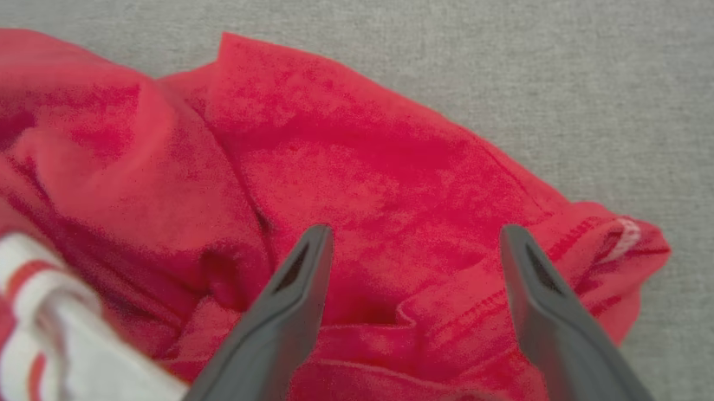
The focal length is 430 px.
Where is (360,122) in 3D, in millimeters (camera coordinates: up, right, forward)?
(27, 2, 147)

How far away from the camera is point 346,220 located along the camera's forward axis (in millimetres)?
147

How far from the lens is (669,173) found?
0.465 ft

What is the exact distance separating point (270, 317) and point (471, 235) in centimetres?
8.3

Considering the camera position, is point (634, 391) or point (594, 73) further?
point (594, 73)

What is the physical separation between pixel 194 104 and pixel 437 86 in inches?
3.66

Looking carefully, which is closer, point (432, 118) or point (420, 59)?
point (432, 118)

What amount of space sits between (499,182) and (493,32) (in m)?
0.079

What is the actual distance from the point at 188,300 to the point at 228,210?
33 mm

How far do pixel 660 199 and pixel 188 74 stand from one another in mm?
186

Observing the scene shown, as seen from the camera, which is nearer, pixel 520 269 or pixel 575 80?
pixel 520 269

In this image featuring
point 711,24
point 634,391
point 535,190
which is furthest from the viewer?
point 711,24

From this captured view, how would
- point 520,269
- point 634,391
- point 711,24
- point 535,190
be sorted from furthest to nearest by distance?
point 711,24, point 535,190, point 520,269, point 634,391

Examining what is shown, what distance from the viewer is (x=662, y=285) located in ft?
0.423

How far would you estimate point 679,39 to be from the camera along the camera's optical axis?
0.162m

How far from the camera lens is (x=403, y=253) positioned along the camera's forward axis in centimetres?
14.2

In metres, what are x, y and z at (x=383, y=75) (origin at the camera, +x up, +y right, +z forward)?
(0.053, 0.011, 0.180)

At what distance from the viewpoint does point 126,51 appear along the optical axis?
0.219m

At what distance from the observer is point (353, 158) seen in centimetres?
15.2

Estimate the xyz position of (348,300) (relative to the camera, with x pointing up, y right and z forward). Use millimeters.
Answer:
(-32, -2, 136)

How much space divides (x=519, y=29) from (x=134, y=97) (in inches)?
5.92

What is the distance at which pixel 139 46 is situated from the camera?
0.219 meters

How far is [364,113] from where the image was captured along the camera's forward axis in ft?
0.478
